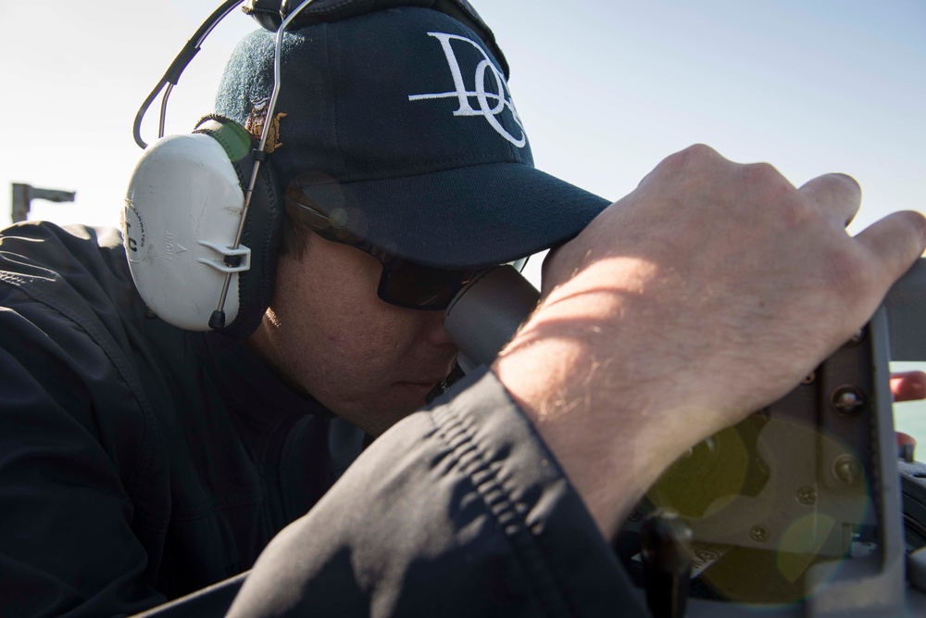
What is the depth value of the cap brim @ (462, 213), in centimeters? Round it. Write numbers in words. forty-seven centimetres
How far is the black sunglasses @ (395, 269) from where the picture was taken, in centimeters? Round it. Write numbers in words. forty-eight centimetres
What's the camera's distance to the black foam ear pad @ (255, 222), in centimeters? Round it. Write numbers in words. forty-eight centimetres
Guess how far the white dc logo on cap @ (478, 90) is from the lens. Measure in centimeters. Round it. Write numbers in words. fifty centimetres
